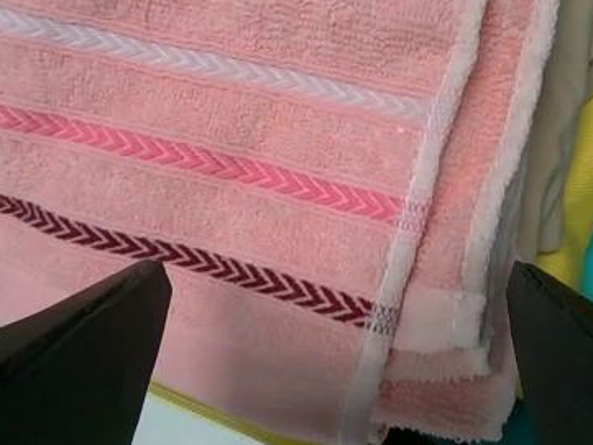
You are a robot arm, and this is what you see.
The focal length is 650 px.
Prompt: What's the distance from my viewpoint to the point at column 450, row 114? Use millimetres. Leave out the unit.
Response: 160

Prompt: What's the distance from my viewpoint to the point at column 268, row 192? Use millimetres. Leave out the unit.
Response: 181

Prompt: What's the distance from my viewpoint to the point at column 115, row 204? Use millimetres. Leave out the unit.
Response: 192

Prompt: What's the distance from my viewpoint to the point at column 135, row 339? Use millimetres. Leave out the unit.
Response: 135

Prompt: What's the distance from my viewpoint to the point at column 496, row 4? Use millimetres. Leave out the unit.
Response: 163

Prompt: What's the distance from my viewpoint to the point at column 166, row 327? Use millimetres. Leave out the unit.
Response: 190

